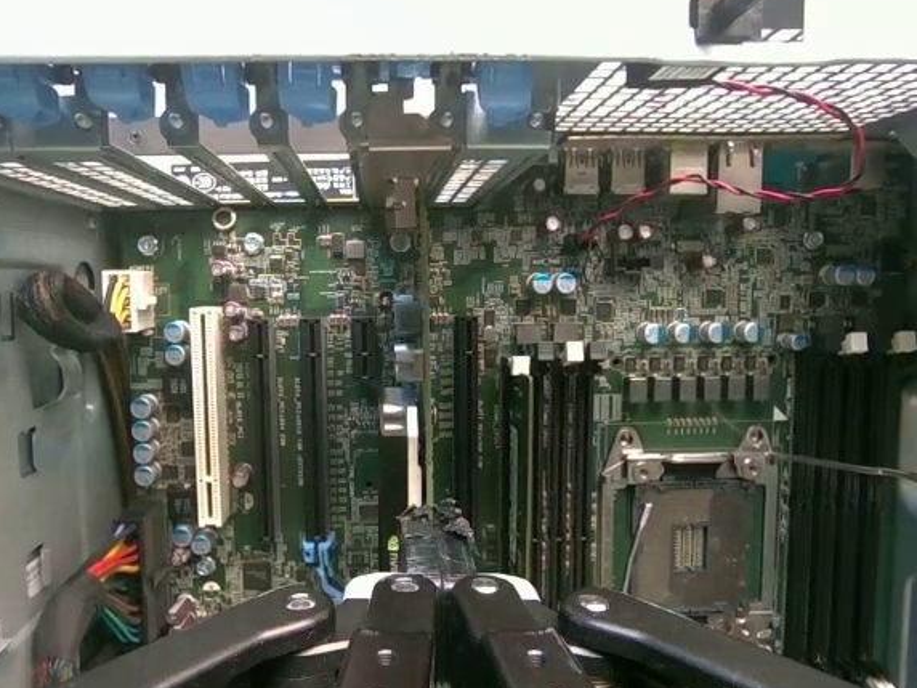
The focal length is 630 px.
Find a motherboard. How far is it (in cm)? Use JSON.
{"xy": [593, 387], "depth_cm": 26.0}
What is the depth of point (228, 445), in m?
0.257
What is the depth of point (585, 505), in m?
0.262
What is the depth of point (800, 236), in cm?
25.8
